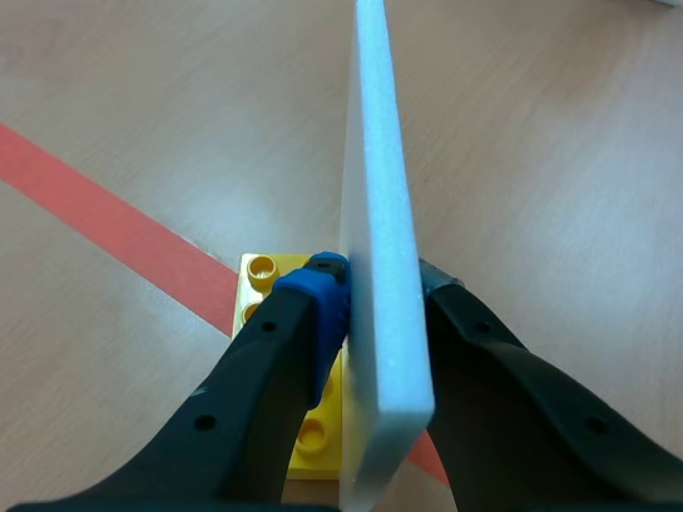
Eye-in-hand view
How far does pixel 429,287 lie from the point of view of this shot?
0.102 m
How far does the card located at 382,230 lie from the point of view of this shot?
0.078 m
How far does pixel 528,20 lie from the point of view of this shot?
0.241 m
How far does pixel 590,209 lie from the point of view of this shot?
0.185 m
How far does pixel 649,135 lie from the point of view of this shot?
0.205 m
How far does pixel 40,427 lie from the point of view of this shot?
0.140 m
